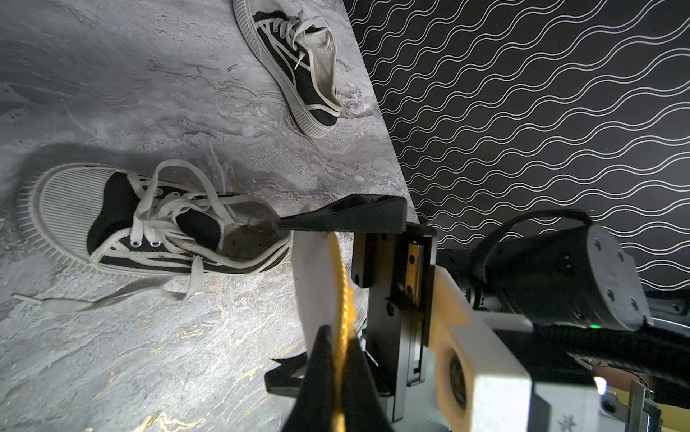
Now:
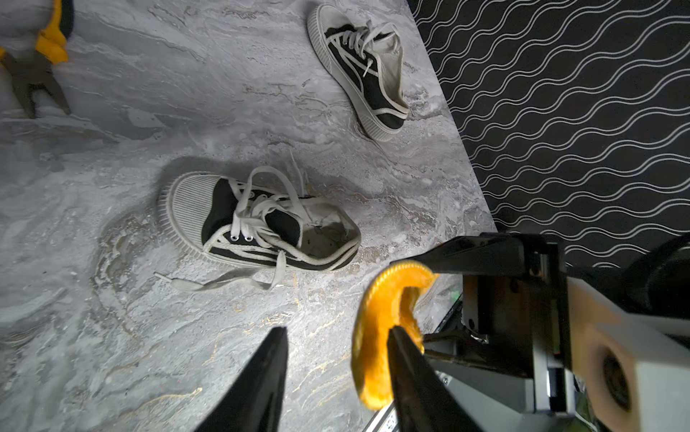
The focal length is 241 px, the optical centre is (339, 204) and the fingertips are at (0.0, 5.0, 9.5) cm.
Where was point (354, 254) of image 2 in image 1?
[285, 253]
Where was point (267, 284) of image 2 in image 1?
[182, 294]
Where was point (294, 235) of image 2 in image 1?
[214, 237]
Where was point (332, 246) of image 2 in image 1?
[262, 246]
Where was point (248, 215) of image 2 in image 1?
[153, 216]
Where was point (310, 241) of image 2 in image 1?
[236, 242]
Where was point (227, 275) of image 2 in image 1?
[129, 288]
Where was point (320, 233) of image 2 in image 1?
[248, 233]
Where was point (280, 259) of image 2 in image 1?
[195, 265]
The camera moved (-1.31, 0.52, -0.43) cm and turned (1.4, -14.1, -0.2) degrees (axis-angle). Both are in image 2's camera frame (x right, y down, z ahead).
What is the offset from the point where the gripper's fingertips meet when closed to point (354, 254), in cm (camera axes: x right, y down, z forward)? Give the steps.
Same point in image 1: (285, 253)
Lens distortion: small
With the camera's turn undone = (285, 253) rotated by (-1.4, 14.1, 0.2) degrees = (345, 258)
Disparity in x = 345 - 354 = -9 px, too small to triangulate
Estimated depth: about 33.0 cm
Right of the camera: about 2.1 cm
Down from the camera: about 6.4 cm
From the fingertips = (right, down, depth) - fingertips = (2.1, 6.4, 33.0) - (0.0, 5.0, 9.5) = (2.1, 1.4, 23.5) cm
Between the fingers? no
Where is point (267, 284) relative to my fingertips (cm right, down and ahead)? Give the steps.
Same point in image 1: (182, 294)
Lens distortion: small
With the camera's turn undone = (182, 294) rotated by (-1.4, 14.1, 0.2) degrees = (255, 290)
Disparity in x = 255 - 267 = -12 px
Pixels from centre = 255 - 339 = -84 px
Depth = (focal length * move right - pixels from centre * move ahead) / disparity = (241 * (-1.31) - (-84) * (-0.43)) / (-12) = (-315.71 - 36.12) / (-12) = -351.83 / (-12) = 29.3 cm
Right of the camera: about -8.7 cm
Down from the camera: about 9.1 cm
From the fingertips = (right, down, depth) - fingertips = (-8.7, 9.1, 29.3) - (0.0, 5.0, 9.5) = (-8.7, 4.1, 19.8) cm
Between the fingers? no
